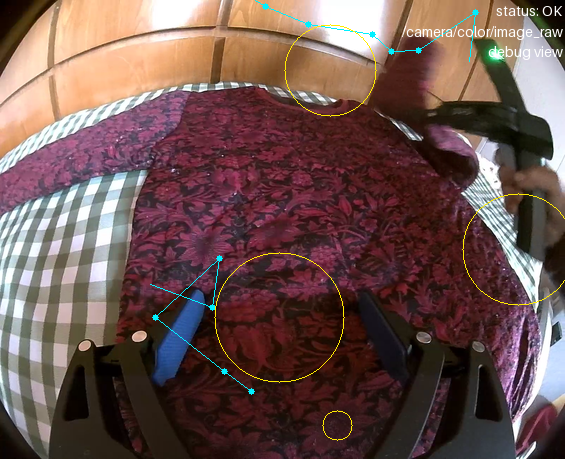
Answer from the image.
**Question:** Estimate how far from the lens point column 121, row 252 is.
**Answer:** roughly 10.7 cm

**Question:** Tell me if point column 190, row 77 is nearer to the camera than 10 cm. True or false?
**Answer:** false

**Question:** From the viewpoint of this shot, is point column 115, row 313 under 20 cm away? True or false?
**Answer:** true

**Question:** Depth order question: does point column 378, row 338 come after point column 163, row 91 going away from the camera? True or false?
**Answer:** false

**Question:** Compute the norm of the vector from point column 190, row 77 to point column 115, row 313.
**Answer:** roughly 37.9 cm

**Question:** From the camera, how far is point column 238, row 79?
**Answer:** roughly 31.5 cm

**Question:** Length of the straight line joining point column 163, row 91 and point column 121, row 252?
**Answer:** roughly 31.9 cm

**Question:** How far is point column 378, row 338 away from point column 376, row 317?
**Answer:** roughly 1.0 cm

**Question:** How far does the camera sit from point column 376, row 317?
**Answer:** roughly 8.6 cm

